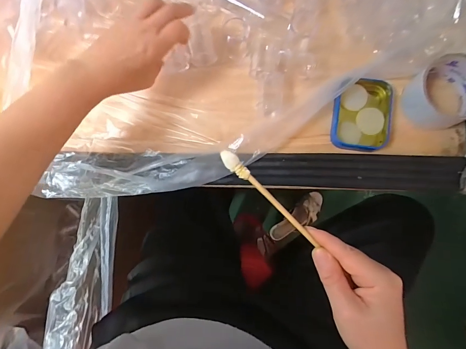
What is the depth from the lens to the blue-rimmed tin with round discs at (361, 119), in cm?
39.3
